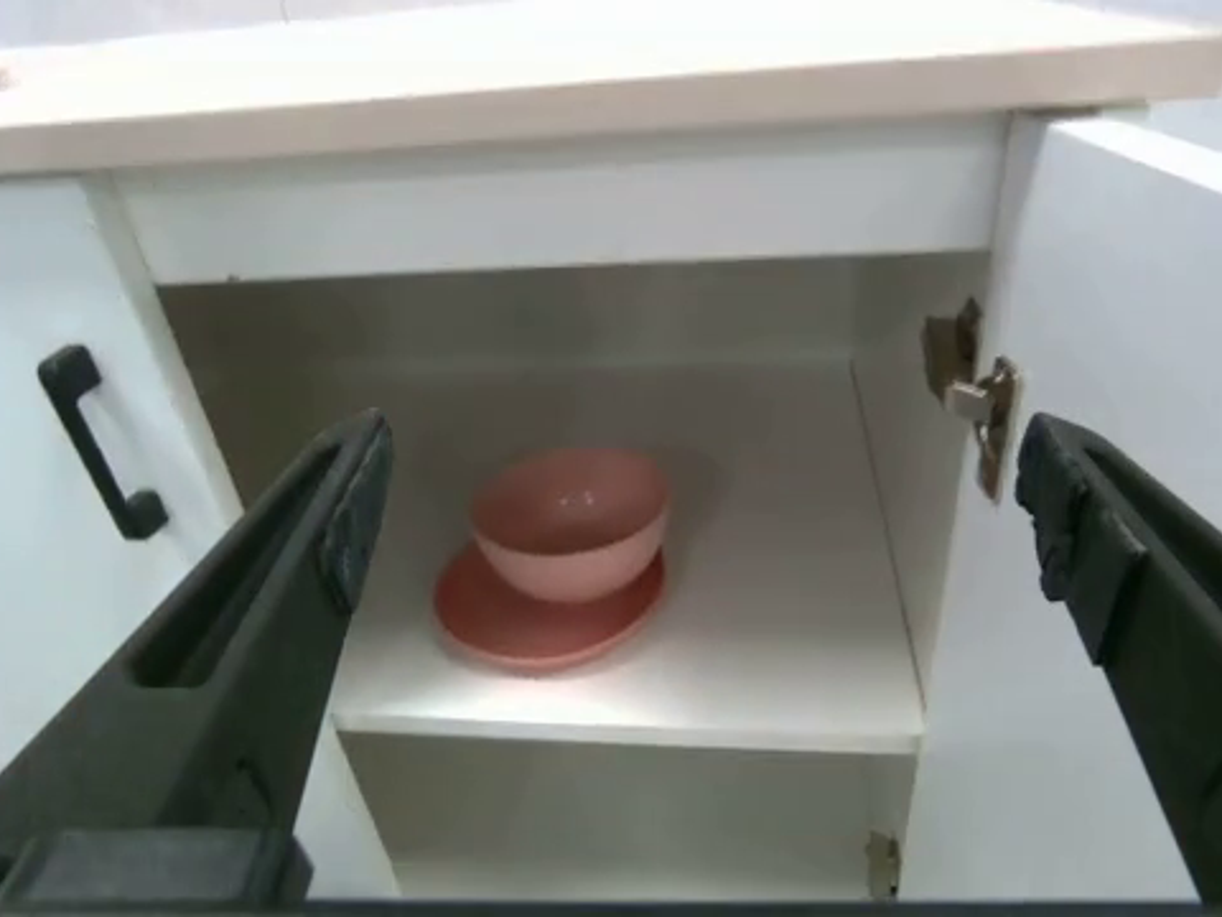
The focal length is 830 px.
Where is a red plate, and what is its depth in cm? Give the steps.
Pixel: (530, 635)
Opposite edges: (435, 607), (644, 615)
Size in the image = sqrt((644 - 435)^2 + (615 - 607)^2) = 209 px
Physical size: about 14.8 cm
Depth = focal length * physical size / size in the image = 830 * 14.8 / 209 = 58.8 cm
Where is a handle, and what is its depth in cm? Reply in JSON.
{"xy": [72, 373], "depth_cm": 37.5}
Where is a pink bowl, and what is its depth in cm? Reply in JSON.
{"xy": [568, 513], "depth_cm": 63.8}
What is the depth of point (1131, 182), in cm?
22.8
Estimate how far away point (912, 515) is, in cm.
51.3
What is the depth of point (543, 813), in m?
0.757
